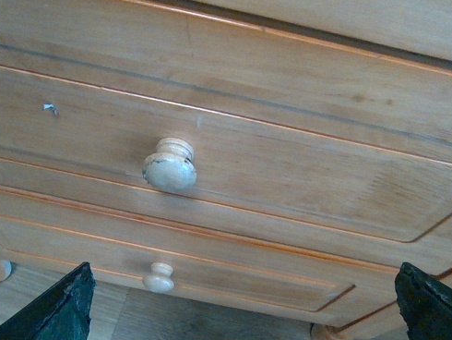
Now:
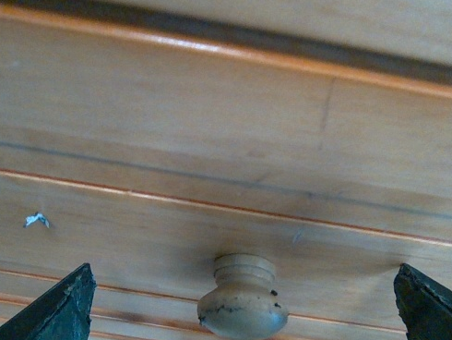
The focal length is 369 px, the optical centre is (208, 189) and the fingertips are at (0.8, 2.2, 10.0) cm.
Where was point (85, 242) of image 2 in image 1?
[78, 130]
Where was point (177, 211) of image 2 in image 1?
[129, 101]
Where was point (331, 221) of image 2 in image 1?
[215, 109]
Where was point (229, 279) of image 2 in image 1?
[162, 150]
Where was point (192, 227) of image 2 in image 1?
[139, 115]
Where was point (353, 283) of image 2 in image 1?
[243, 163]
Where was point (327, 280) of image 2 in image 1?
[225, 161]
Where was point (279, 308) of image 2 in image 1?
[189, 164]
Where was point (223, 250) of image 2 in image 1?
[160, 134]
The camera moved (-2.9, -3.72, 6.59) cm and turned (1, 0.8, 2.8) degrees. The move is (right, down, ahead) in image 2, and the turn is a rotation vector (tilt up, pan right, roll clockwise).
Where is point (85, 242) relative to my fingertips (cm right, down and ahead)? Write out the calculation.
Same point in image 1: (78, 130)
Lens distortion: small
With the camera's turn undone = (78, 130) rotated by (-1, -0.8, -2.8) degrees = (70, 143)
Parallax in y = 143 - 242 = -99 px
Pixels from centre = 143 - 189 = -46 px
Depth = (focal length * move down - pixels from centre * move ahead) / parallax = (369 * (-3.72) - (-46) * 6.59) / (-99) = (-1372.68 - (-303.14)) / (-99) = -1069.54 / (-99) = 10.8 cm
Right of the camera = (x - centre x) * depth / focal length = (85 - 208) * 10.8 / 369 = -3.6 cm
Down from the camera = (y - centre y) * depth / focal length = (242 - 189) * 10.8 / 369 = 1.6 cm
Offset = (right, down, depth) - fingertips = (-3.6, 1.6, 10.8) - (0.8, 2.2, 10.0) = (-4.4, -0.6, 0.8) cm
Between the fingers? maybe
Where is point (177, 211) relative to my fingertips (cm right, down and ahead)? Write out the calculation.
Same point in image 1: (129, 101)
Lens distortion: small
With the camera's turn undone = (129, 101) rotated by (-1, -0.8, -2.8) degrees = (120, 112)
Parallax in y = 112 - 211 = -99 px
Pixels from centre = 112 - 189 = -77 px
Depth = (focal length * move down - pixels from centre * move ahead) / parallax = (369 * (-3.72) - (-77) * 6.59) / (-99) = (-1372.68 - (-507.43)) / (-99) = -865.25 / (-99) = 8.7 cm
Right of the camera = (x - centre x) * depth / focal length = (177 - 208) * 8.7 / 369 = -0.7 cm
Down from the camera = (y - centre y) * depth / focal length = (211 - 189) * 8.7 / 369 = 0.5 cm
Offset = (right, down, depth) - fingertips = (-0.7, 0.5, 8.7) - (0.8, 2.2, 10.0) = (-1.5, -1.7, -1.3) cm
Between the fingers? no
